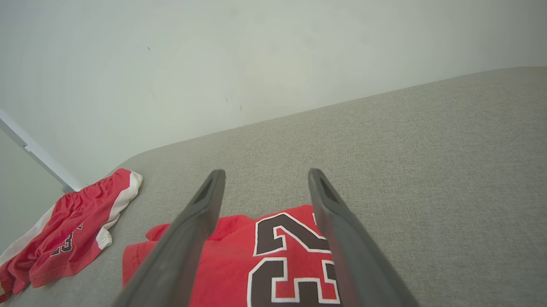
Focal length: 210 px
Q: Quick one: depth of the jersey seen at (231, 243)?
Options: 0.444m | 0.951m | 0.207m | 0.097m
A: 0.207m
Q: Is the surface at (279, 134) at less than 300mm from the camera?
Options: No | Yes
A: No
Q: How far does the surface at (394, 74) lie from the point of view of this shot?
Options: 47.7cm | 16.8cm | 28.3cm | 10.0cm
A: 47.7cm
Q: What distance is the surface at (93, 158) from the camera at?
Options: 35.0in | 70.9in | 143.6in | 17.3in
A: 35.0in
